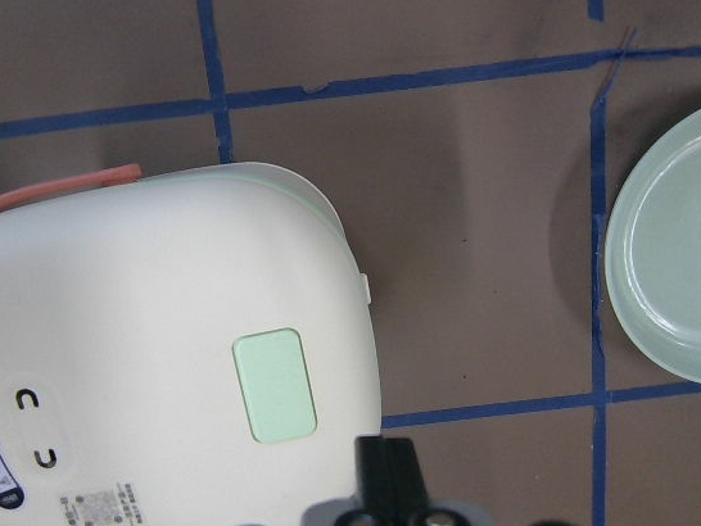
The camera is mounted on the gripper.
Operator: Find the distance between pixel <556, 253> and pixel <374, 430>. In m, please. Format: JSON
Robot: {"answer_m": 0.226}
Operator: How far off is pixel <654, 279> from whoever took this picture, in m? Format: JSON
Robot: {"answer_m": 0.406}
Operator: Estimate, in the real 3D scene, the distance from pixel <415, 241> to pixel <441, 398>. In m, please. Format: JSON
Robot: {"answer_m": 0.118}
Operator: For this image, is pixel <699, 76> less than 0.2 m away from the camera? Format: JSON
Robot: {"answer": false}
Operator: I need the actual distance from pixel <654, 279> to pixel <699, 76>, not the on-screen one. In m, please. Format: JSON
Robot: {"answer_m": 0.135}
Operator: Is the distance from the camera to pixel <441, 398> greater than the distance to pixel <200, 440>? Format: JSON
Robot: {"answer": true}
